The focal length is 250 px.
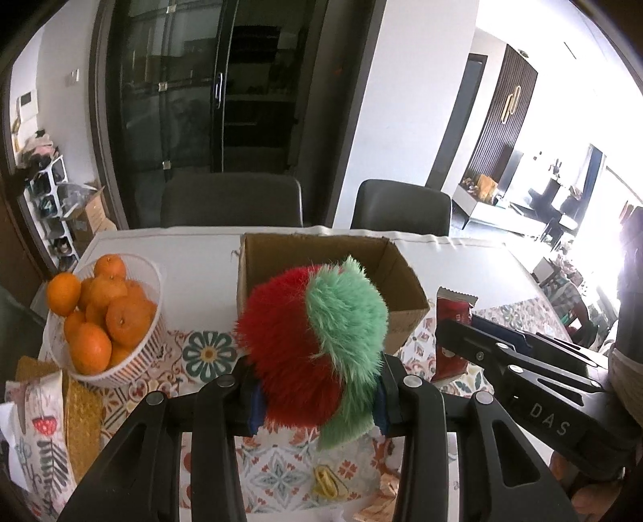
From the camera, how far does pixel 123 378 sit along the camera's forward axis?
254 millimetres

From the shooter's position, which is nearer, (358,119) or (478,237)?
(358,119)

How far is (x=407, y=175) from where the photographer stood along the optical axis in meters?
1.446

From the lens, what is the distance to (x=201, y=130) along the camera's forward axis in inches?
43.59

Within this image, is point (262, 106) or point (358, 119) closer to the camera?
point (358, 119)

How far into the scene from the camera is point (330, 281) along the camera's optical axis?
89 mm

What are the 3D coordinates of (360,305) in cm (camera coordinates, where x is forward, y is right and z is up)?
(9.1, 1.6, -1.2)

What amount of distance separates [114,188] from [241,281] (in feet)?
5.292

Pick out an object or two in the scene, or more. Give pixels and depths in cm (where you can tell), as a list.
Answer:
- open cardboard box [406, 289]: 34.3 cm
- yellow sponge cloth [80, 418]
- patterned pouch [36, 437]

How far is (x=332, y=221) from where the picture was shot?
163.3 centimetres

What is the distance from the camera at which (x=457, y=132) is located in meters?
2.286

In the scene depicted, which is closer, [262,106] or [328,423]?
[328,423]

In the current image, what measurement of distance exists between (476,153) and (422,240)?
7.883 feet

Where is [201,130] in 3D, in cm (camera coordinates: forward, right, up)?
(110.7, -66.1, 80.2)

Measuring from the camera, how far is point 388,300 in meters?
0.392

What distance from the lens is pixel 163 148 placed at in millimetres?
1116

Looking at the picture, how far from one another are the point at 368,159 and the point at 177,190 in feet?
3.737

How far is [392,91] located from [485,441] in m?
1.462
